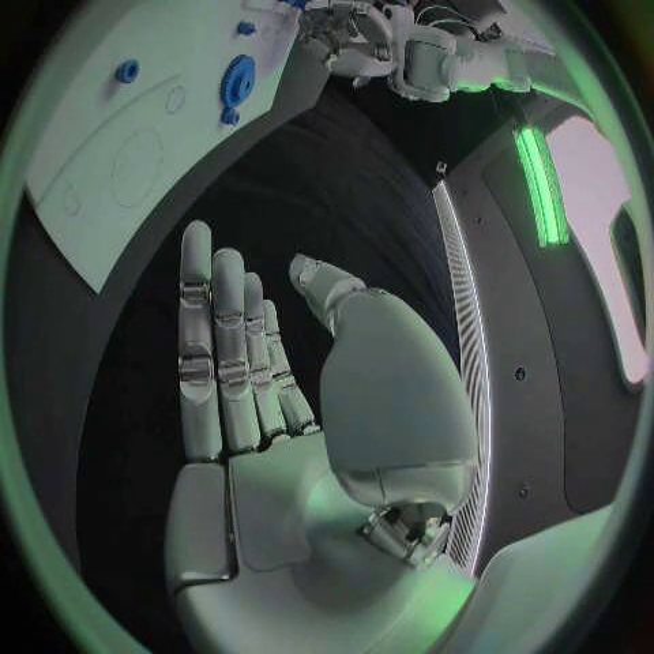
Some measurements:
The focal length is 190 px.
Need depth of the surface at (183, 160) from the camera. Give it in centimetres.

roughly 15cm

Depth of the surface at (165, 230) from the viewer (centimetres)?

roughly 20cm

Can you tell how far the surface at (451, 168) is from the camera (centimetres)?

roughly 201cm

